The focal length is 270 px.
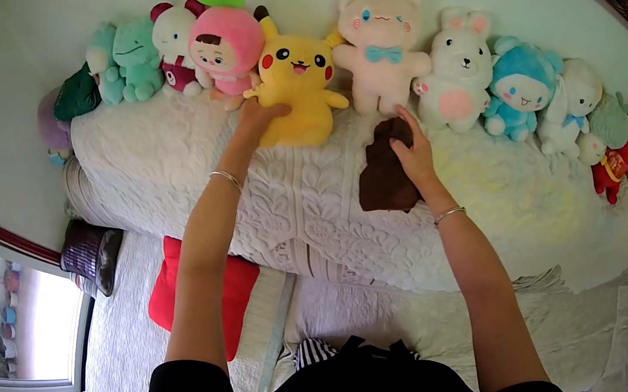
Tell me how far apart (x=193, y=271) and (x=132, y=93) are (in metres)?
0.513

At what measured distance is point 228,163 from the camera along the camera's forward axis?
0.408 m

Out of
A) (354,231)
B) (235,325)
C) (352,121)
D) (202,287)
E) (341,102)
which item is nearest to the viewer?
(202,287)

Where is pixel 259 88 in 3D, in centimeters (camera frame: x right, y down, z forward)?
(-9.9, -19.5, 45.5)

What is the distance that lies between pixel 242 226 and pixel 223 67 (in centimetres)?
39.5

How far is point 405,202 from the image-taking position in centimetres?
49.2

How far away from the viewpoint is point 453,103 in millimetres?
434

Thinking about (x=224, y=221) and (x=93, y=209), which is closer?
(x=224, y=221)

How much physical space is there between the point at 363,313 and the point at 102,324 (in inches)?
44.40

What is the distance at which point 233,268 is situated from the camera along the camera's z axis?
83.2 centimetres

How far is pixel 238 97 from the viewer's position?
526 millimetres

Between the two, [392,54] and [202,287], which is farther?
[392,54]

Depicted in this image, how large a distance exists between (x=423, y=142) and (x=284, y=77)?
0.876 ft

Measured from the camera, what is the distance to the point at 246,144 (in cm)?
42.2

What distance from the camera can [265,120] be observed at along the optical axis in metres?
0.436

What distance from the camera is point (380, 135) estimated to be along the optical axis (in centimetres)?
48.2

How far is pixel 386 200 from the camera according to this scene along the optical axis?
0.503 meters

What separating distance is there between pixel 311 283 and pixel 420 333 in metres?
0.444

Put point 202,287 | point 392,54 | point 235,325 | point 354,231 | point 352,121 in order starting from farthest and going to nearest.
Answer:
point 235,325, point 354,231, point 352,121, point 392,54, point 202,287

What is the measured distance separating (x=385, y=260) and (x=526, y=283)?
549 millimetres

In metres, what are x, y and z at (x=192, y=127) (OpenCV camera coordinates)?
(-0.269, -0.149, 0.536)

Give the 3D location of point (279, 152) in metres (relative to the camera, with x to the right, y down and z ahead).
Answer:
(-0.070, -0.090, 0.542)

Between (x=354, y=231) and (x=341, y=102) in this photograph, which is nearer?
(x=341, y=102)
